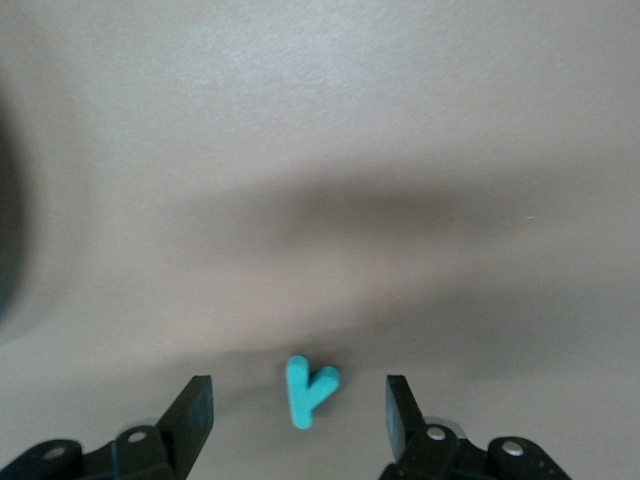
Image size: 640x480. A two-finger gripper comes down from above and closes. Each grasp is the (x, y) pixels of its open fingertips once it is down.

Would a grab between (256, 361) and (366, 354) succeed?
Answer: Yes

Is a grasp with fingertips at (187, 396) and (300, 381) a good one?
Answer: No

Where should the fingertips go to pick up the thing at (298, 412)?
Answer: [[268, 372], [350, 390]]

